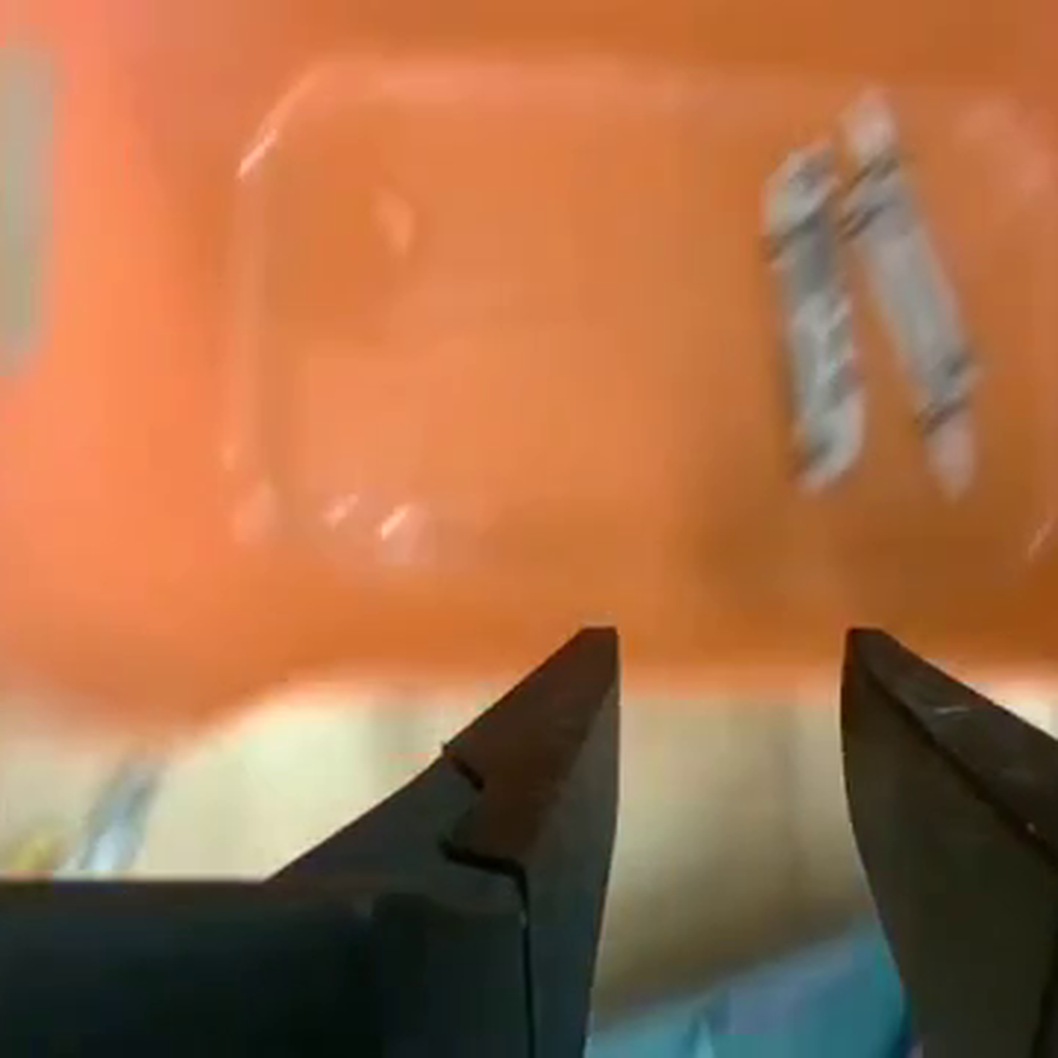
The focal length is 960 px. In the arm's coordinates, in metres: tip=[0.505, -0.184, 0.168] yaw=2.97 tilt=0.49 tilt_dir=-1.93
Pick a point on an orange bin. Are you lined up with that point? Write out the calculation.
Orange bin: at (321, 407)
Spot straight below the gripper: (670, 665)
Error right in the image ≈ -0.088 m
Error up in the image ≈ 0.067 m
Image right, in the arm's axes = (cos(yaw), sin(yaw)) = (cos(2.97), sin(2.97)) = (-0.985, 0.171)
Image up, in the arm's axes = (-sin(yaw), cos(yaw)) = (-0.171, -0.985)
Move = error right * image right + error up * image up = -0.088 * (-0.985, 0.171) + 0.067 * (-0.171, -0.985) = (0.075, -0.081) m
Target = tip + move = (0.505, -0.184) + (0.075, -0.081) = (0.580, -0.265) m
Length of the move = sqrt(0.075^2 + (-0.081)^2) = 0.110 m
Lined up (within 0.02 m)? 0.110 >= 0.02, so no
